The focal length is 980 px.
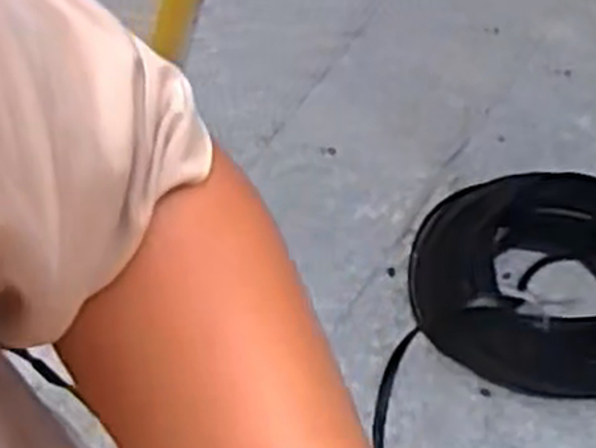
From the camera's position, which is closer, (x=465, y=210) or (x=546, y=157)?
(x=465, y=210)

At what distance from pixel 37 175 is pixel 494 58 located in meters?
1.70

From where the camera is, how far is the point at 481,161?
177.9 centimetres

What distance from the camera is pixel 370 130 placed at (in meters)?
1.77

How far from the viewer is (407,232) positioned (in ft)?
5.61

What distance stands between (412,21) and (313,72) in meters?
0.23

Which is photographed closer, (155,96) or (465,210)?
(155,96)

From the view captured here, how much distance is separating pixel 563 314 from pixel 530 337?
0.469 feet

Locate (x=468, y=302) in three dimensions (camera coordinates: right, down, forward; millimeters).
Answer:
(265, 123, 1525)

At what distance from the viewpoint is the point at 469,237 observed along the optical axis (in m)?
1.58

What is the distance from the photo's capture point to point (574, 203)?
1.62 m

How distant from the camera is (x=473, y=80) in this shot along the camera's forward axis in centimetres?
183.0

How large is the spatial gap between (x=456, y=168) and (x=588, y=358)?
1.365 ft

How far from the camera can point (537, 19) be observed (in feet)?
6.21

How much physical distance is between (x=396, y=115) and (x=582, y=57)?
387 mm

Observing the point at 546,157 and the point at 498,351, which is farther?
the point at 546,157

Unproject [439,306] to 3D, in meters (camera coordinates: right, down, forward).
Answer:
(0.226, 0.133, 1.569)

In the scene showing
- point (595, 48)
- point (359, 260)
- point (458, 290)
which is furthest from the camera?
point (595, 48)

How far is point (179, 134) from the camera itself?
350mm

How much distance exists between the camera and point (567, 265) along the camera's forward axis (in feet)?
5.55

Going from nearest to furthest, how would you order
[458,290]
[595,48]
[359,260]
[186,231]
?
[186,231] < [458,290] < [359,260] < [595,48]

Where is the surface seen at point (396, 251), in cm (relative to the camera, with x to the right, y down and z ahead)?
(17.1, 4.7, 169.3)

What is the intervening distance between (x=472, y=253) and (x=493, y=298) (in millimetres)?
83
